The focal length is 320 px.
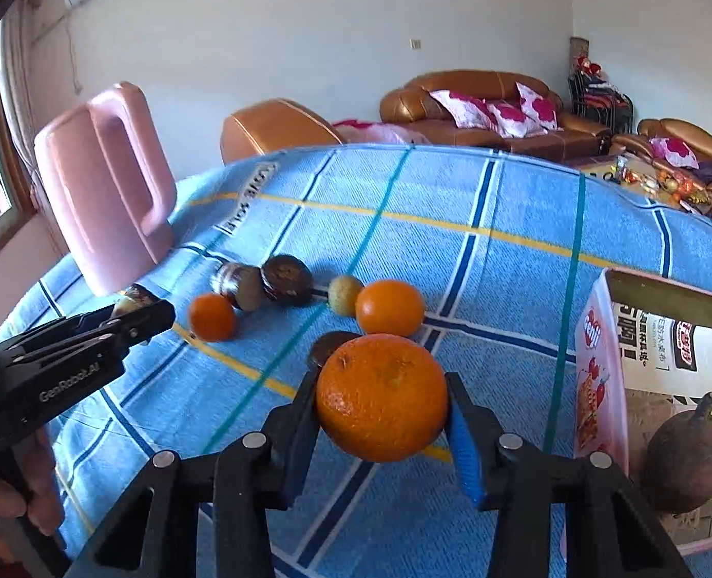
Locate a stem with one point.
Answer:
[705, 406]

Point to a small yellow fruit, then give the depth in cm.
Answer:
(345, 295), 19.2 cm

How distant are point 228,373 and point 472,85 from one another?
2.72 meters

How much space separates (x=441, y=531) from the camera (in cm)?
9.6

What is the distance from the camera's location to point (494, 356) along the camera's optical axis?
160 mm

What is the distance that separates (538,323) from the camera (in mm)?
171

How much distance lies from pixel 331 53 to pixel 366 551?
2468 millimetres

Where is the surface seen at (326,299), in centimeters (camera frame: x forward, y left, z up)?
(22.1, 2.1, -0.7)

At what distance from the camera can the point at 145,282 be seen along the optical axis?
282mm

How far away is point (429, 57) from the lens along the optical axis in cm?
204.6

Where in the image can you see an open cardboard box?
(684, 299)

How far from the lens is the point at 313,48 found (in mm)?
1719

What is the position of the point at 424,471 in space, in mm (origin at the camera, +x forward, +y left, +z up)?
(119, -29, -80)

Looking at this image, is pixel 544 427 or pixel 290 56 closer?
pixel 544 427

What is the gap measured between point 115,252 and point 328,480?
322 millimetres

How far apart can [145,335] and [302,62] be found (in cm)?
227.4

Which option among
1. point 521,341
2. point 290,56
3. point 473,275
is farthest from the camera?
point 290,56

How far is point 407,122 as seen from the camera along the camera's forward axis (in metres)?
1.97

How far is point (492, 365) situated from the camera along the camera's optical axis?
6.16 inches

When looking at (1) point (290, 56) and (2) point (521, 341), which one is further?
(1) point (290, 56)
